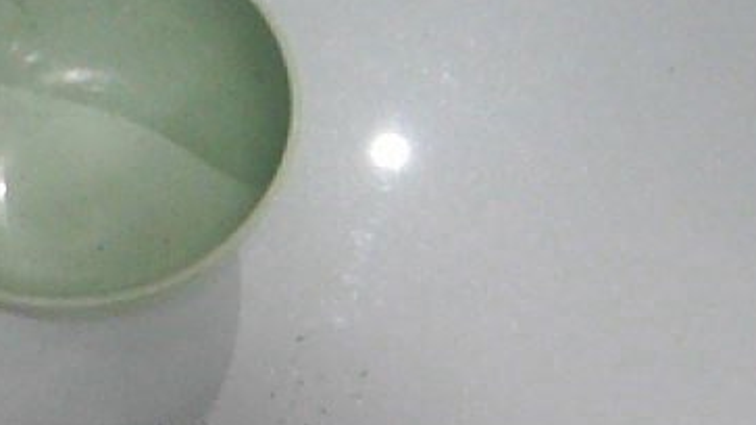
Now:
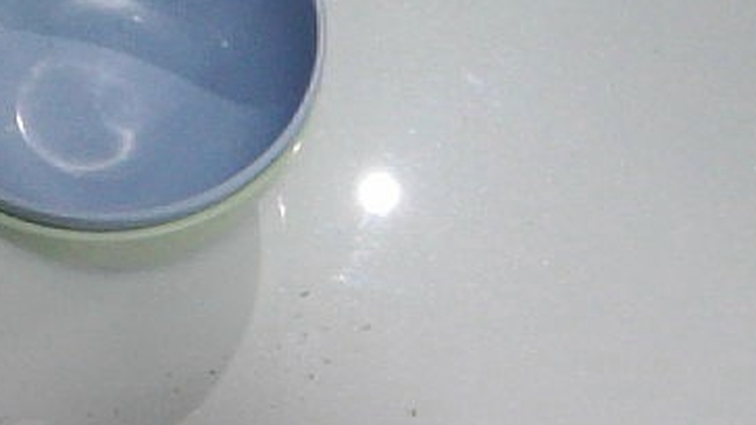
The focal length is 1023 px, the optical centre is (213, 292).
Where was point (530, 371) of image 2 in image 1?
[528, 418]
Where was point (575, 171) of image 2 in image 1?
[578, 202]
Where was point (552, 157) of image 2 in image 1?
[554, 187]
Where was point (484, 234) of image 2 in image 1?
[482, 271]
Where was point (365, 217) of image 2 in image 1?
[359, 255]
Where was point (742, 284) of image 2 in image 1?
[749, 321]
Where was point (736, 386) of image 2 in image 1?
out of view
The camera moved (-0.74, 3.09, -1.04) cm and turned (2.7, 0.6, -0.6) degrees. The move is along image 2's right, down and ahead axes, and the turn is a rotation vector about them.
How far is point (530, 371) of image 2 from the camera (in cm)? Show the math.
Same point in image 1: (528, 418)
Lens distortion: small
With the camera's turn undone = (528, 418) rotated by (-2.7, -0.6, 0.6) degrees = (517, 470)
Parallax in y = 470 - 371 = 99 px
Pixels from centre = 470 - 292 = 178 px
Depth = (focal length * move down - pixels from centre * move ahead) / parallax = (1023 * 3.09 - 178 * (-1.04)) / 99 = (3161.07 - (-185.12)) / 99 = 3346.19 / 99 = 33.8 cm
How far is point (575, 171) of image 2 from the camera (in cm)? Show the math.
Same point in image 1: (578, 202)
Lens distortion: small
With the camera's turn undone = (578, 202) rotated by (-2.7, -0.6, 0.6) degrees = (566, 254)
Parallax in y = 254 - 171 = 83 px
Pixels from centre = 254 - 292 = -38 px
Depth = (focal length * move down - pixels from centre * move ahead) / parallax = (1023 * 3.09 - (-38) * (-1.04)) / 83 = (3161.07 - 39.52) / 83 = 3121.55 / 83 = 37.6 cm
